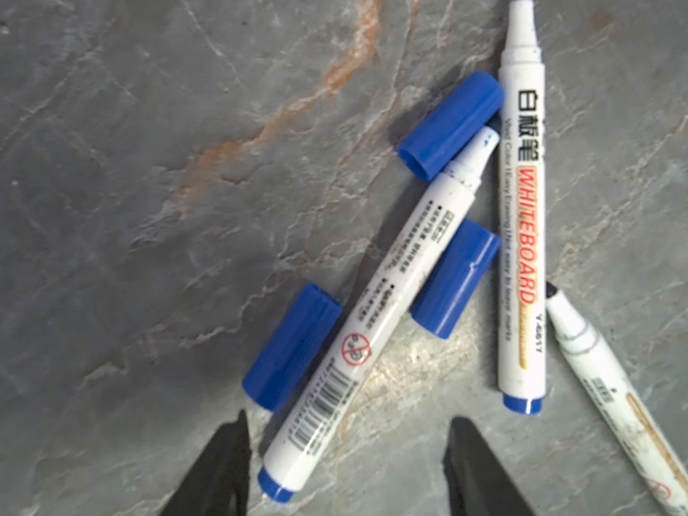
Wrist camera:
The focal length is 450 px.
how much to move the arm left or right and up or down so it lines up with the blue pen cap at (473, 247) 43 millimeters right, 12 millimeters up.
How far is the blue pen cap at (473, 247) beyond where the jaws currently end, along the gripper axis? 55 millimeters.
